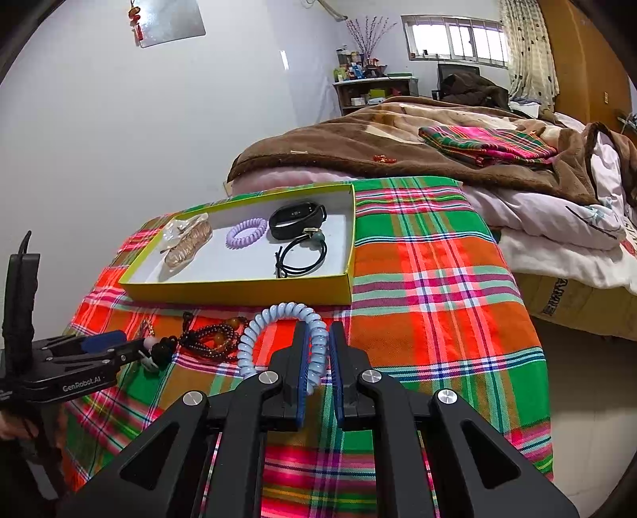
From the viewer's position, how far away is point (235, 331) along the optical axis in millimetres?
182

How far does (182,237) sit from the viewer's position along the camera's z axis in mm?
269

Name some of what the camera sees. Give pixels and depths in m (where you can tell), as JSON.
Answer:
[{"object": "light blue coil hair tie", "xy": [275, 317]}, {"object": "yellow-green tray", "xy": [239, 290], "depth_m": 0.190}, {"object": "floor", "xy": [590, 383]}, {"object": "folded plaid cloth", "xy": [486, 145], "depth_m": 0.406}, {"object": "brown blanket", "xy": [358, 153], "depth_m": 0.522}]

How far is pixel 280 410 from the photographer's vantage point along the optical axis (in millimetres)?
65

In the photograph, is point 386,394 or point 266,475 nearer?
point 386,394

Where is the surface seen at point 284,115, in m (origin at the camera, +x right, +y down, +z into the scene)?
(-0.227, -0.986, 1.471)

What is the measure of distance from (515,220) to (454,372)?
37.1cm

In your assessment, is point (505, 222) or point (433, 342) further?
point (505, 222)

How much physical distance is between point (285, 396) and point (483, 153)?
57.9 cm

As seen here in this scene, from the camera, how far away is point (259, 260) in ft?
0.817

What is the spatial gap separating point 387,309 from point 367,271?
0.145 feet

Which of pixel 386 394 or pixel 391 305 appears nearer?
pixel 386 394

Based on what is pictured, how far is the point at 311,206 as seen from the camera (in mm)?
289

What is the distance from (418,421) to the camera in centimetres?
6.2

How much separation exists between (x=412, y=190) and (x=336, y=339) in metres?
0.264

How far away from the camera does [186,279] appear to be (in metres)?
0.254

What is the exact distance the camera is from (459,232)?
0.220 meters

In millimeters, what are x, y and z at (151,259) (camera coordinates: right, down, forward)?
(-236, -1, 289)
